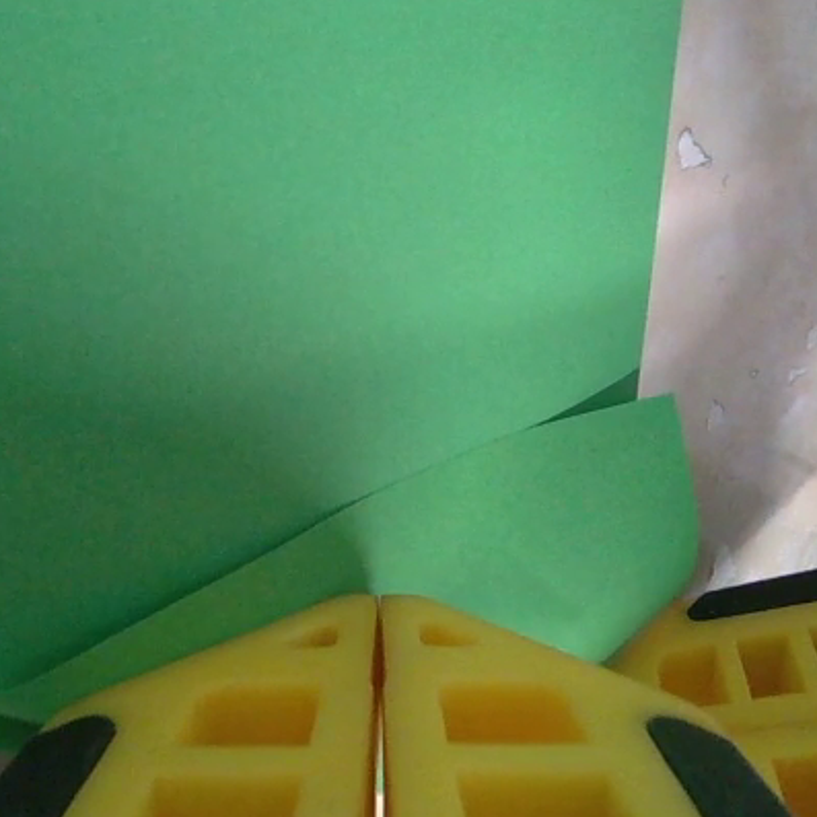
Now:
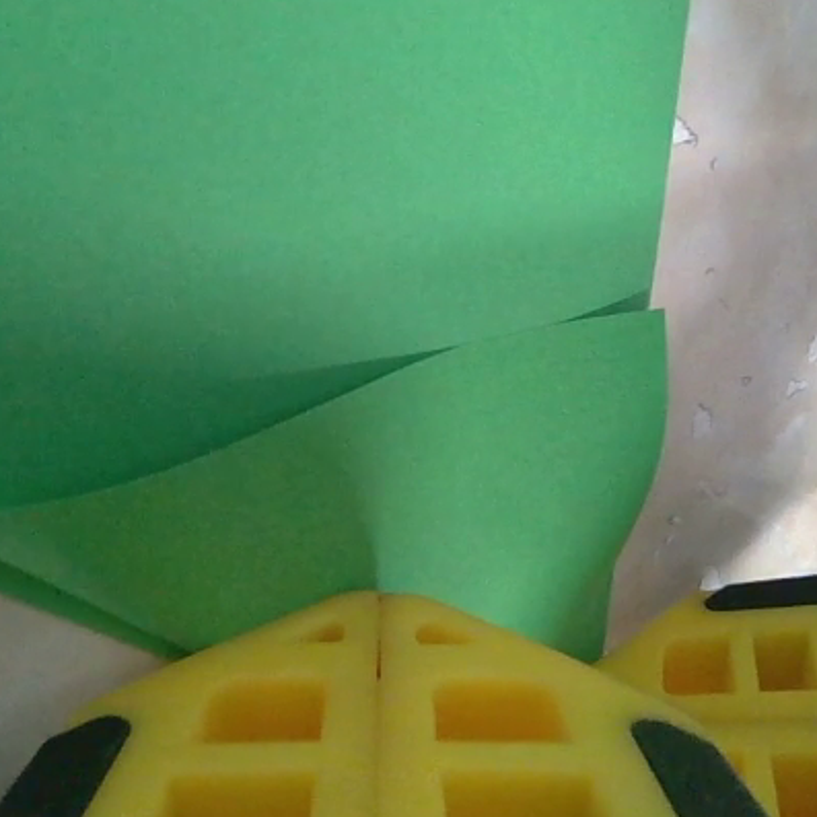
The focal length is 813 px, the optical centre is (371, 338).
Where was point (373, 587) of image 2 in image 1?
moved
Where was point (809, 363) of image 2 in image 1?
[808, 350]
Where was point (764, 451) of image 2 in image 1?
[769, 435]
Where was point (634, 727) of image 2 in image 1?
on the gripper
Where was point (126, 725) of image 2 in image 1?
on the gripper
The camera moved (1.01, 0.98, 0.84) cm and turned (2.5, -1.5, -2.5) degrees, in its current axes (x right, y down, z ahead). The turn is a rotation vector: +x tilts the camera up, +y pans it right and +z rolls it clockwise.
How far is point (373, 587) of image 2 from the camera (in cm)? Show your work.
In image 1: it moved, so can't triangulate
Estimated depth ≈ 9.3 cm
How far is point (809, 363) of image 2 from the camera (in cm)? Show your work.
In image 1: (808, 350)
Lens distortion: small
With the camera's turn undone = (808, 350) rotated by (-2.5, 1.5, 2.5) degrees = (835, 406)
Parallax in y = 406 - 363 = 43 px
Pixels from centre = 406 - 338 = 68 px
Depth = (focal length * move down - pixels from centre * move ahead) / parallax = (813 * 0.98 - 68 * 0.84) / 43 = (796.74 - 57.12) / 43 = 739.62 / 43 = 17.2 cm
